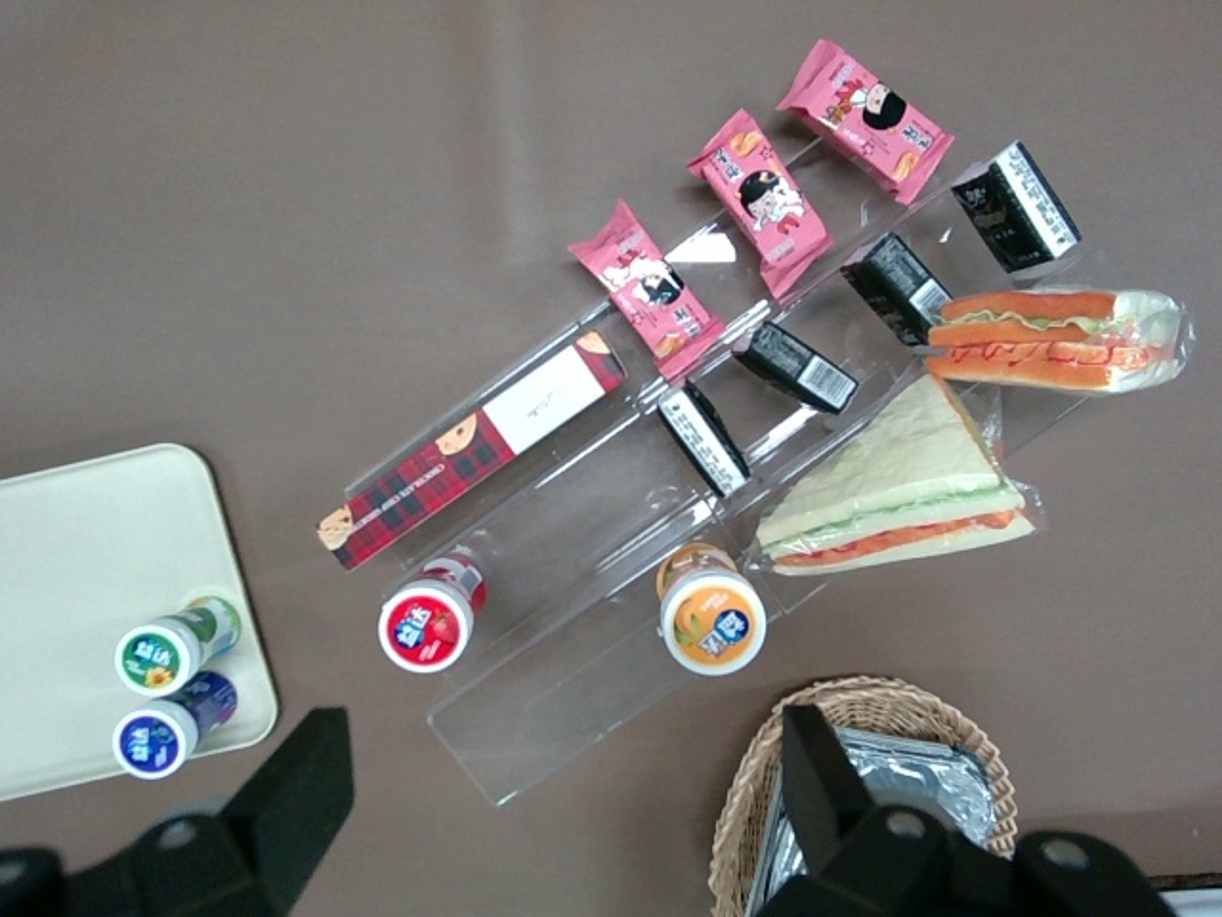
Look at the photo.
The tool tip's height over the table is 45.7cm.
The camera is 60.5cm above the table.
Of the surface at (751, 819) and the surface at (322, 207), the surface at (322, 207) is lower.
